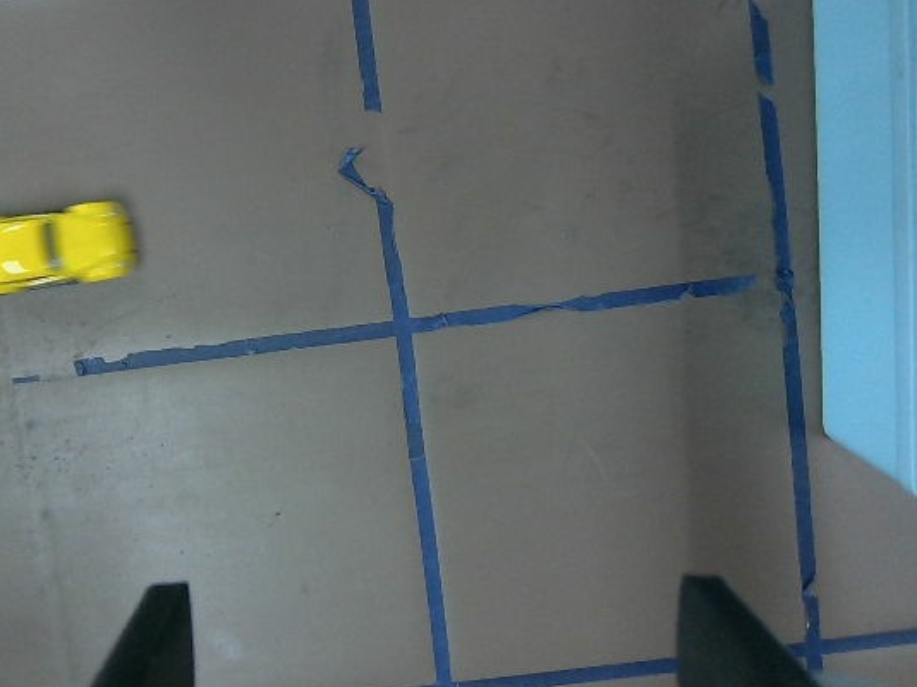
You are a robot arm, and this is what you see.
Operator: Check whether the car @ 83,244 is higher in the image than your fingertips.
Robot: yes
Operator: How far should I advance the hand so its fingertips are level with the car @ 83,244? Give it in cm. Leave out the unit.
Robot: 34
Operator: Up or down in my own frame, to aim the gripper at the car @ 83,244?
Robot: up
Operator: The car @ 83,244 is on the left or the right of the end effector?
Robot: left
